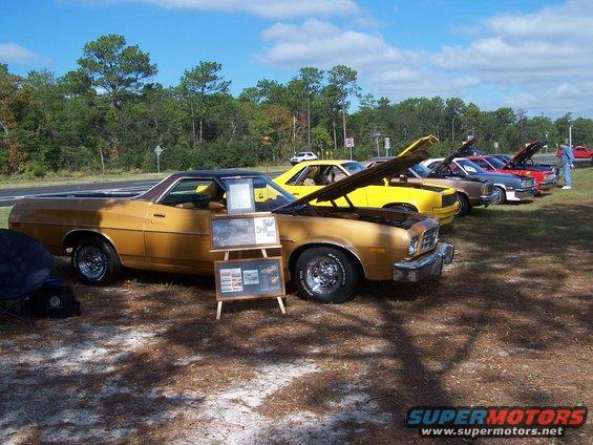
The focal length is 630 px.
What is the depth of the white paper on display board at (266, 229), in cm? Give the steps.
Edge pixels: (266, 216), (266, 244)
Physical size ≈ 29.1 cm
Apparent size = 244 − 216 = 28 px
Distance from the camera = focal length × physical size ÷ apparent size = 630 × 29.1 ÷ 28 = 654.8 cm
